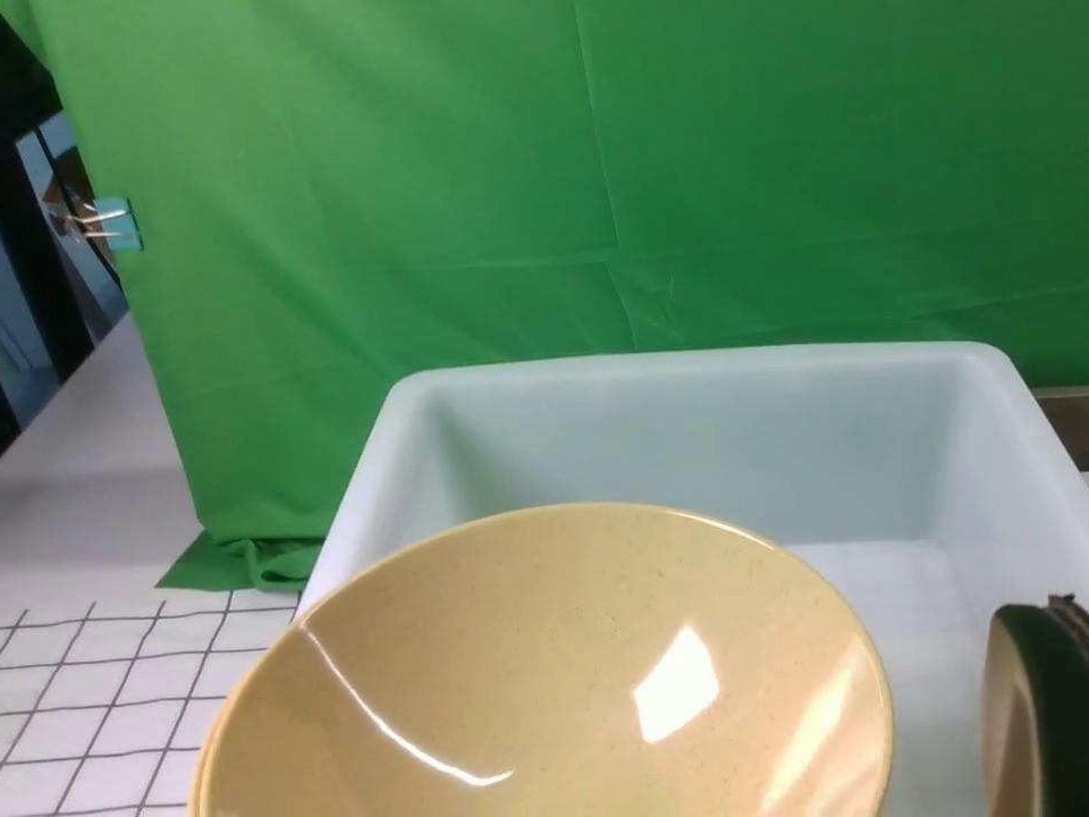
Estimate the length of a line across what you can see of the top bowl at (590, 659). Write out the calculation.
Physical span ~ 21.8 cm
Edge pixels: (261, 660), (879, 660)
Span in the image = 879 - 261 = 618 px
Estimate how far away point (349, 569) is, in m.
0.518
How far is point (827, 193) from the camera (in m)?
0.667
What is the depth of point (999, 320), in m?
0.720
